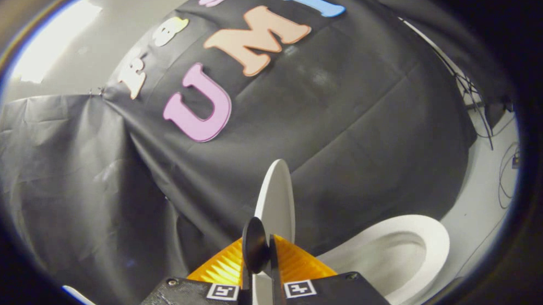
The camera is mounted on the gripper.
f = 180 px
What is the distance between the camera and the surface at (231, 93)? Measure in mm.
About 578 mm from the camera.
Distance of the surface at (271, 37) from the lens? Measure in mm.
Looks like 499 mm.
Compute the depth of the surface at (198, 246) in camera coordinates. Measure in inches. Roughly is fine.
Around 20 in.
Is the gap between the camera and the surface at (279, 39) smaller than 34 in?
yes
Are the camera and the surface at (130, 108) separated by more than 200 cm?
no
